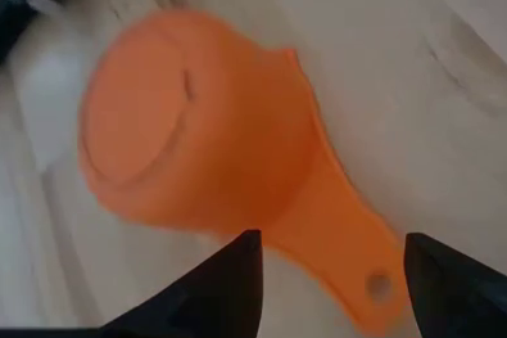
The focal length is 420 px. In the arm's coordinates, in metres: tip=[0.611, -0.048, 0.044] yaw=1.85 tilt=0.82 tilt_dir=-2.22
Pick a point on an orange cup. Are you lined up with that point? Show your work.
Orange cup: pixel (207, 153)
Going straight down, the gripper lands at: (389, 262)
Gap right in the picture ≈ -0.033 m
Gap up in the picture ≈ 0.028 m
Picture right, in the arm's axes = (cos(yaw), sin(yaw)) = (cos(1.85), sin(1.85)) = (-0.276, 0.961)
Picture up, in the arm's axes = (-sin(yaw), cos(yaw)) = (-0.961, -0.276)
Move = gap right × picture right + gap up × picture up = -0.033 × (-0.276, 0.961) + 0.028 × (-0.961, -0.276) = (-0.018, -0.039) m
New position = tip + move = (0.611, -0.048) + (-0.018, -0.039) = (0.593, -0.087) m
Distance to move = √((-0.018)² + (-0.039)²) = 0.043 m
Lined up (within 0.02 m)? 0.043 ≥ 0.02, so no
